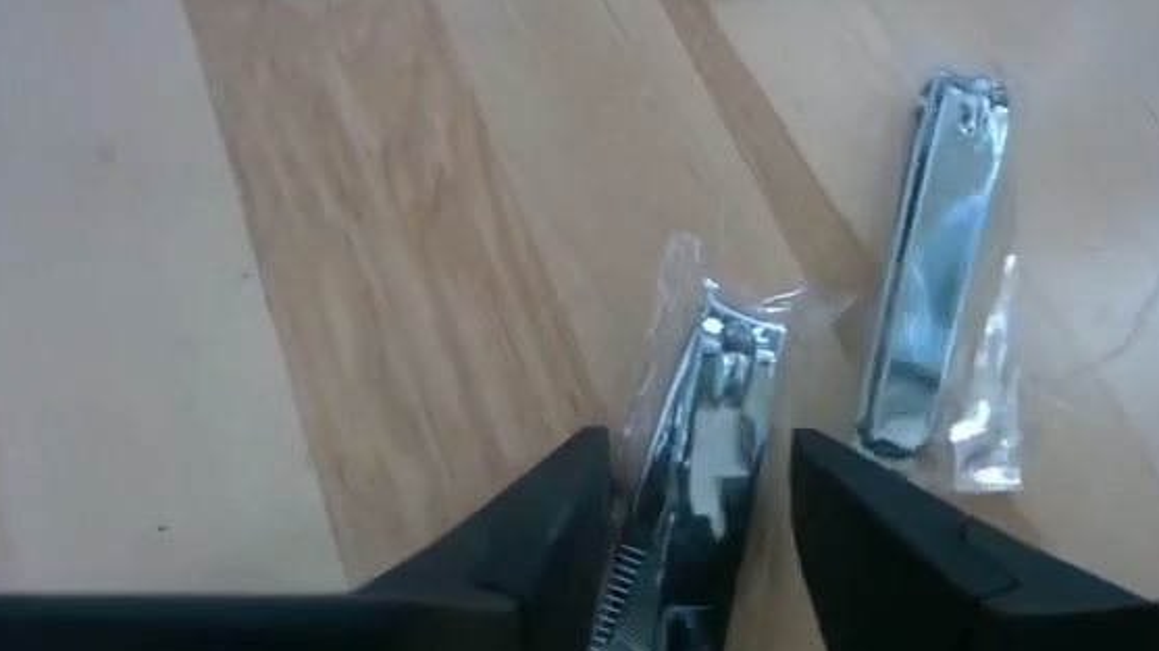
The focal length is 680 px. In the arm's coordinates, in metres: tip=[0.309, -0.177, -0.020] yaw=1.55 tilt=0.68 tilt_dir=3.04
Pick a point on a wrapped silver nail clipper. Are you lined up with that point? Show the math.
Wrapped silver nail clipper: pixel (704, 431)
Where the gripper would land if lowered straight down: (707, 460)
Gap right in the picture ~ -0.003 m
Gap up in the picture ~ 0.000 m
Picture right, in the arm's axes = (cos(yaw), sin(yaw)) = (cos(1.55), sin(1.55)) = (0.021, 1.000)
Picture up, in the arm's axes = (-sin(yaw), cos(yaw)) = (-1.000, 0.021)
Move = gap right * picture right + gap up * picture up = -0.003 * (0.021, 1.000) + 0.000 * (-1.000, 0.021) = (0.000, -0.003) m
New position = tip + move = (0.309, -0.177) + (0.000, -0.003) = (0.309, -0.180) m
Length of the move = sqrt(0.000**2 + (-0.003)**2) = 0.003 m
Lined up (within 0.02 m)? 0.003 < 0.02, so yes
